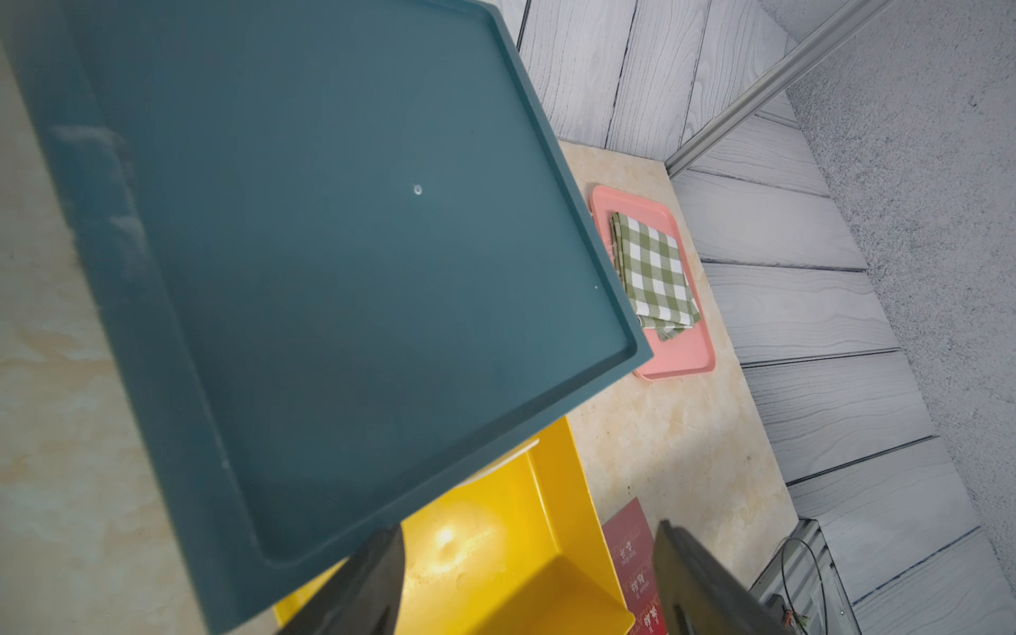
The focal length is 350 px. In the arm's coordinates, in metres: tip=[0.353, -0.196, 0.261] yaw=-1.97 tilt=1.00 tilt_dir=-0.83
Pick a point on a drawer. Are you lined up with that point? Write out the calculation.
Drawer: pixel (494, 549)
Going straight down, the gripper lands at: (472, 526)
Error right in the picture ≈ 0.103 m
Error up in the picture ≈ -0.030 m
Picture right, in the arm's axes = (cos(yaw), sin(yaw)) = (cos(-1.97), sin(-1.97)) = (-0.389, -0.921)
Picture up, in the arm's axes = (-sin(yaw), cos(yaw)) = (0.921, -0.389)
Move = error right × picture right + error up × picture up = 0.103 × (-0.389, -0.921) + (-0.030) × (0.921, -0.389) = (-0.068, -0.083) m
Goal = tip + move = (0.353, -0.196) + (-0.068, -0.083) = (0.285, -0.279) m
Distance to move = √((-0.068)² + (-0.083)²) = 0.107 m
Lined up (within 0.02 m)? 0.107 ≥ 0.02, so no
